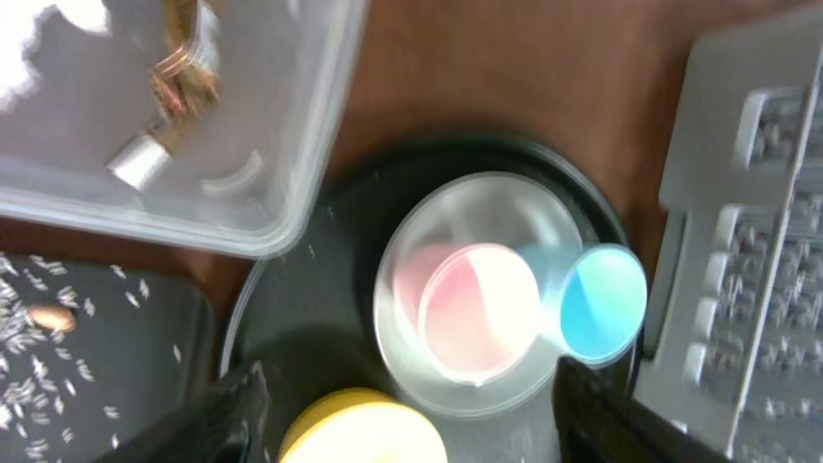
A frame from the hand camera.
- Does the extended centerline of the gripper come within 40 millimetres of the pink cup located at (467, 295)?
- no
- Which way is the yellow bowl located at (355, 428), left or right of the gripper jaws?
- left
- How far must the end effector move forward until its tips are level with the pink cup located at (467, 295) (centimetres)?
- 12.8 centimetres
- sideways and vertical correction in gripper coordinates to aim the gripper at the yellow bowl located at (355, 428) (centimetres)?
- left by 3.5 centimetres, then down by 15.4 centimetres
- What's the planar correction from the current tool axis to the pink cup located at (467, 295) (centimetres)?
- right by 3.2 centimetres, then down by 6.5 centimetres
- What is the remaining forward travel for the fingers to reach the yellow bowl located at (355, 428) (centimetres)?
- 11.0 centimetres
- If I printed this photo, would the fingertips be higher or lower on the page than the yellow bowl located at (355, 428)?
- higher
